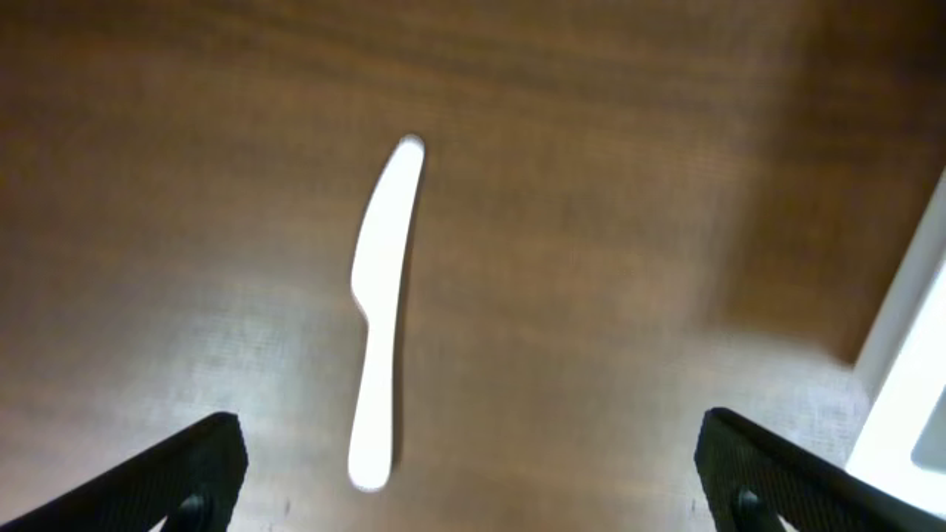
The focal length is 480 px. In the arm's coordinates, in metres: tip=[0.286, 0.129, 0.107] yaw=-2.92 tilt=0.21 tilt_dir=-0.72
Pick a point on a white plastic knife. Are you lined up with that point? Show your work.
White plastic knife: pixel (386, 223)
Where the gripper would land: (506, 268)
Error right in the picture ≈ -0.052 m
Error up in the picture ≈ 0.019 m
Picture right, in the arm's axes = (cos(yaw), sin(yaw)) = (cos(-2.92), sin(-2.92)) = (-0.976, -0.220)
Picture up, in the arm's axes = (-sin(yaw), cos(yaw)) = (0.220, -0.976)
Move = error right × picture right + error up × picture up = -0.052 × (-0.976, -0.220) + 0.019 × (0.220, -0.976) = (0.055, -0.007) m
Target = tip + move = (0.286, 0.129) + (0.055, -0.007) = (0.341, 0.122) m
Distance to move = √(0.055² + (-0.007)²) = 0.055 m
Lined up (within 0.02 m)? 0.055 ≥ 0.02, so no
